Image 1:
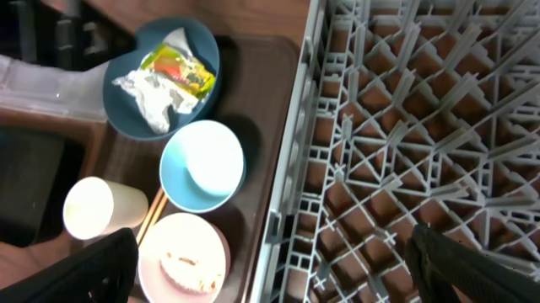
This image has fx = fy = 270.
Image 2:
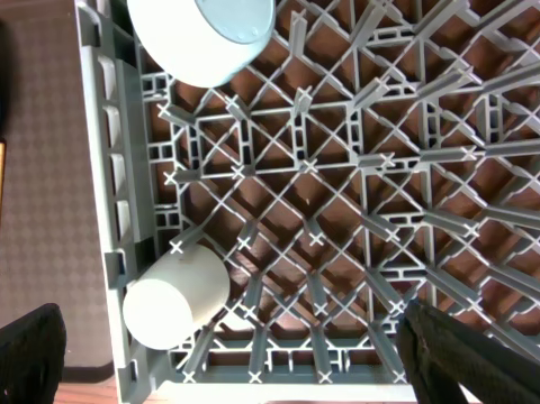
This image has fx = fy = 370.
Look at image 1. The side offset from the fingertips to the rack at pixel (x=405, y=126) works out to 13.3 centimetres to the right.
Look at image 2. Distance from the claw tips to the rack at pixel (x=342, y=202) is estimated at 27.4 centimetres.
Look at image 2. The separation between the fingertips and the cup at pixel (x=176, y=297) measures 19.0 centimetres.
